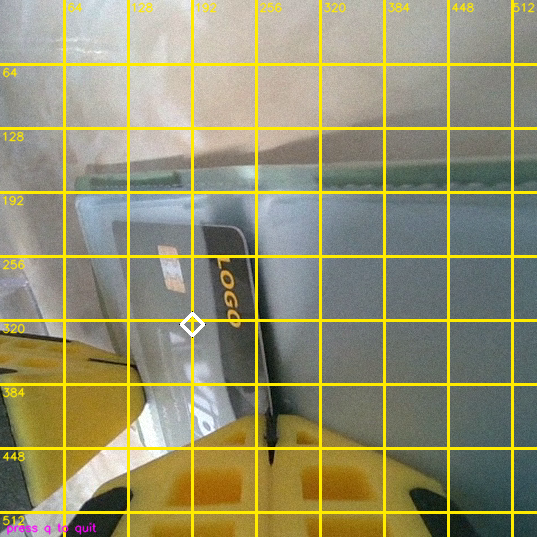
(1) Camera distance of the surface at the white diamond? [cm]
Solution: Approximately 10.4cm
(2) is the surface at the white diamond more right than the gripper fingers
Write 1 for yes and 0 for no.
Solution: 0
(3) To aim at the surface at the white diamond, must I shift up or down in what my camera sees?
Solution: Up
